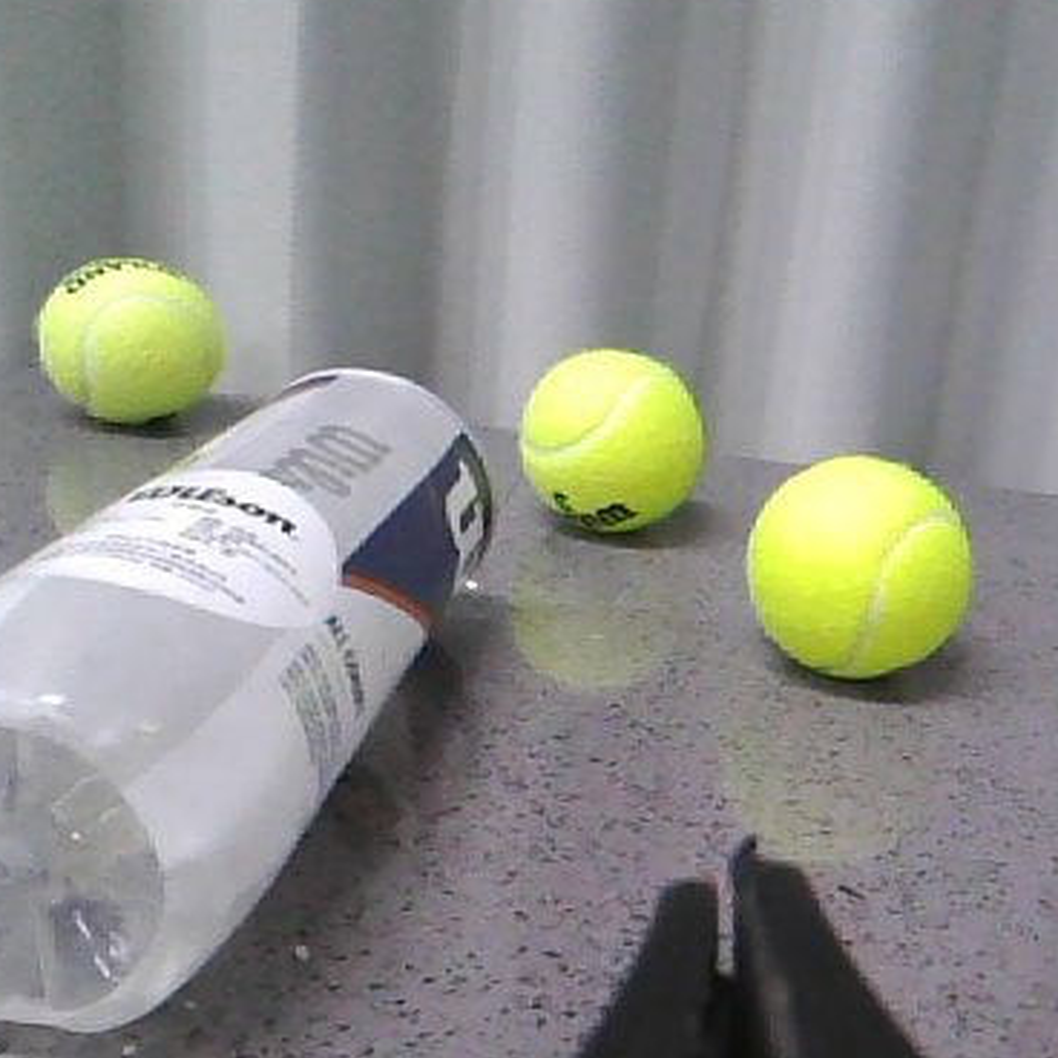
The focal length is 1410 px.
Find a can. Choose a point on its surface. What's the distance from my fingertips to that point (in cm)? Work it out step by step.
Where the fingertips would meet: at (746, 979), depth: about 11.7 cm
Can: at (231, 610), depth: about 26.1 cm
Forward = object depth - fingertip depth = 26.1 - 11.7 = 14.4 cm
Right of the fingertips: about -9.1 cm
Down from the fingertips: about -2.8 cm
Distance = sqrt(forward^2 + right^2 + down^2) = sqrt(14.4^2 + (-9.1)^2 + (-2.8)^2) = 17.3 cm
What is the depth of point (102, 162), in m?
0.650
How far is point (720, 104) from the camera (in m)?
0.628
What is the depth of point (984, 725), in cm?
40.4
